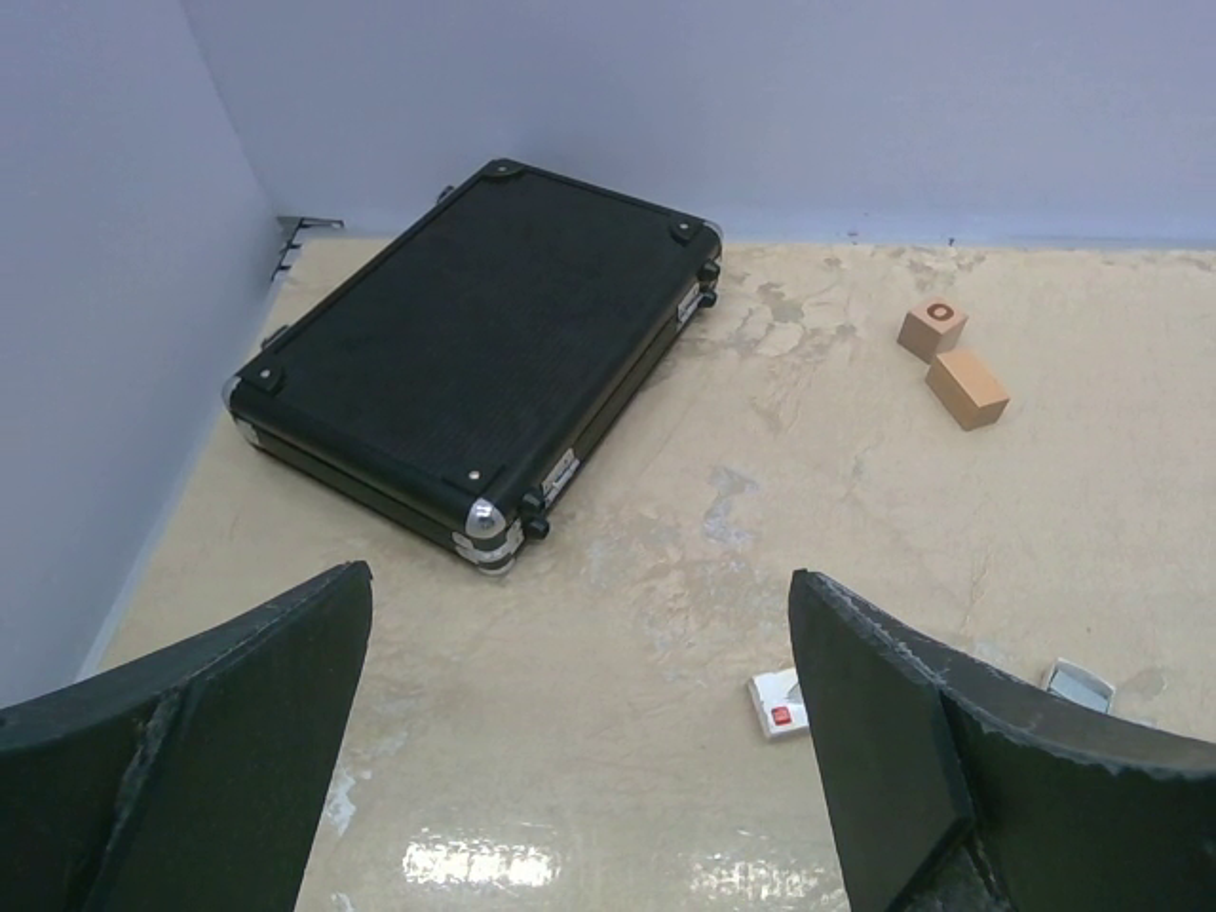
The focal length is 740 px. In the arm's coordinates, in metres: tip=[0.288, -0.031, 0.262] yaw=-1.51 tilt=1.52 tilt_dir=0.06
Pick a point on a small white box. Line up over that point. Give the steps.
Small white box: pixel (774, 692)
Where the gripper would land: (615, 851)
Gap right in the image ≈ 0.080 m
Gap up in the image ≈ 0.067 m
Image right, in the arm's axes = (cos(yaw), sin(yaw)) = (cos(-1.51), sin(-1.51)) = (0.061, -0.998)
Image up, in the arm's axes = (-sin(yaw), cos(yaw)) = (0.998, 0.061)
Move = gap right × image right + gap up × image up = 0.080 × (0.061, -0.998) + 0.067 × (0.998, 0.061) = (0.072, -0.076) m
New position = tip + move = (0.288, -0.031) + (0.072, -0.076) = (0.360, -0.107) m
Length of the move = √(0.072² + (-0.076)²) = 0.105 m
Lined up already (within 0.02 m)? 0.105 ≥ 0.02, so no
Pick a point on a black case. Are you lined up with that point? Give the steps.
Black case: pixel (449, 388)
Where the gripper would land: (615, 851)
Gap right in the image ≈ -0.094 m
Gap up in the image ≈ 0.234 m
Image right, in the arm's axes = (cos(yaw), sin(yaw)) = (cos(-1.51), sin(-1.51)) = (0.061, -0.998)
Image up, in the arm's axes = (-sin(yaw), cos(yaw)) = (0.998, 0.061)
Move = gap right × image right + gap up × image up = -0.094 × (0.061, -0.998) + 0.234 × (0.998, 0.061) = (0.228, 0.108) m
New position = tip + move = (0.288, -0.031) + (0.228, 0.108) = (0.516, 0.077) m
Length of the move = √(0.228² + 0.108²) = 0.252 m
Lined up (within 0.02 m)? 0.252 ≥ 0.02, so no
